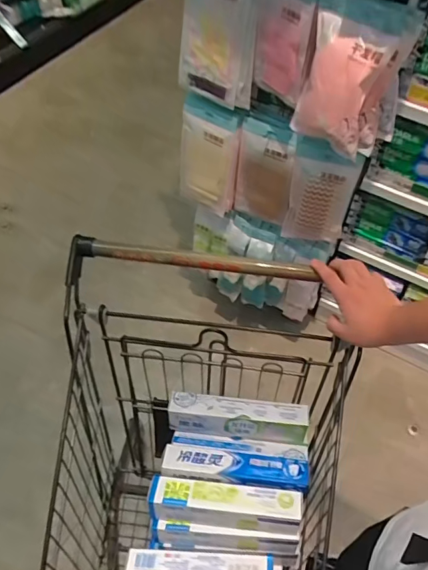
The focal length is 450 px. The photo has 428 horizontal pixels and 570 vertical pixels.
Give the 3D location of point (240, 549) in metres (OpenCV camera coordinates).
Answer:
(0.041, 0.415, 0.672)

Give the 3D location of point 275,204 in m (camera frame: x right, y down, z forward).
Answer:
(0.167, -0.216, 1.245)

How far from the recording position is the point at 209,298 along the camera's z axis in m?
1.694

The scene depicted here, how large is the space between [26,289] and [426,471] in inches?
61.47

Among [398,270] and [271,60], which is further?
[398,270]

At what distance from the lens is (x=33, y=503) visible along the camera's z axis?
1.271m

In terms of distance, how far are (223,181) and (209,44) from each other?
32.1 cm

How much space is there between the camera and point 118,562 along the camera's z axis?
853mm

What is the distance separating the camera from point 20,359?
4.839 feet

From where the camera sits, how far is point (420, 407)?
1443 millimetres

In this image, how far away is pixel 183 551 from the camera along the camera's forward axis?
680 mm

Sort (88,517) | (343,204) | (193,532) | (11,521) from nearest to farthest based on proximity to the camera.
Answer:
(193,532) < (88,517) < (343,204) < (11,521)

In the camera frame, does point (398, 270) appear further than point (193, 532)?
Yes

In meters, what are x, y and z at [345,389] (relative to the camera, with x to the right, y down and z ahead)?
(0.197, 0.158, 0.659)

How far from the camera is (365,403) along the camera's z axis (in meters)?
1.459

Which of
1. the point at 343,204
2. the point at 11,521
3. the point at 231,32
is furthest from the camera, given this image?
the point at 11,521

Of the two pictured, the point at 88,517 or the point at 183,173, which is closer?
the point at 88,517

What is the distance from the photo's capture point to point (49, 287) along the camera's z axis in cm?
176.3

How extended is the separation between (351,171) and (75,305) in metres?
0.674

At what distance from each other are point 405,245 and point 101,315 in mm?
955

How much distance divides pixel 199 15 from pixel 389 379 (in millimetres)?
1172

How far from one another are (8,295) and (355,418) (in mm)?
1347

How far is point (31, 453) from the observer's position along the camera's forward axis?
1319mm
